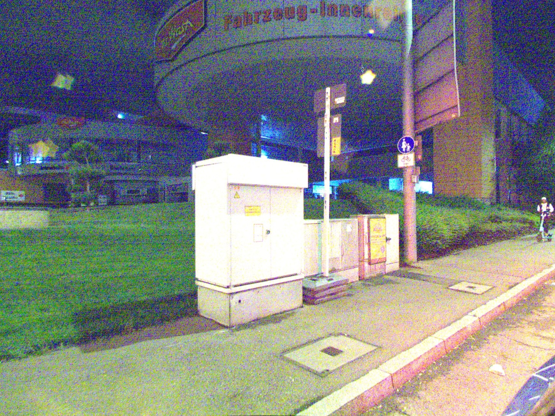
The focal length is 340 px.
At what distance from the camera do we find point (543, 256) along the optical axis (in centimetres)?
954

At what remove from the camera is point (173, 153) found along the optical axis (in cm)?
6278

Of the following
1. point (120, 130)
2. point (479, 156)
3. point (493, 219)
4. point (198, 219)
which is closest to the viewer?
point (198, 219)

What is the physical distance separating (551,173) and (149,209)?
3267cm

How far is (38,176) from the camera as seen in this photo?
54890 millimetres

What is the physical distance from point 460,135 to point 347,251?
76.3 ft

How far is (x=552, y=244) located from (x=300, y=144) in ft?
144

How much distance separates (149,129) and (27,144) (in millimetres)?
17315

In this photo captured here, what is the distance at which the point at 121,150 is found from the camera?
2298 inches

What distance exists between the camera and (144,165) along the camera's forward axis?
160 ft

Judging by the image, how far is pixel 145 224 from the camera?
9.02 metres

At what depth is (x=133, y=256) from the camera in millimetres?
5993

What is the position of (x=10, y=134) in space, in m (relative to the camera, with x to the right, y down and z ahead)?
(-40.54, -10.76, 51.01)

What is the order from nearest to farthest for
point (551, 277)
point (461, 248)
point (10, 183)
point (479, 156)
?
point (551, 277), point (461, 248), point (479, 156), point (10, 183)

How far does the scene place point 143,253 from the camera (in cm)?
628

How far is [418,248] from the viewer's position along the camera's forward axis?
8.53 meters

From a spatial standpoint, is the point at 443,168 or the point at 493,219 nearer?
the point at 493,219

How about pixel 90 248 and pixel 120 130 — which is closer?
pixel 90 248

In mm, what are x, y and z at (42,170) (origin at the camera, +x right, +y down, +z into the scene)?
(-32847, -5084, 47078)

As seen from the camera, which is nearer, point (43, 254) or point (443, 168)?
point (43, 254)

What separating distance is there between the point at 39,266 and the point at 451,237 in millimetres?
10626

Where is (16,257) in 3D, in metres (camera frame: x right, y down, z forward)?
(-3.89, 0.71, 5.02)

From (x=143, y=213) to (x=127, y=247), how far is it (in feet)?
16.4
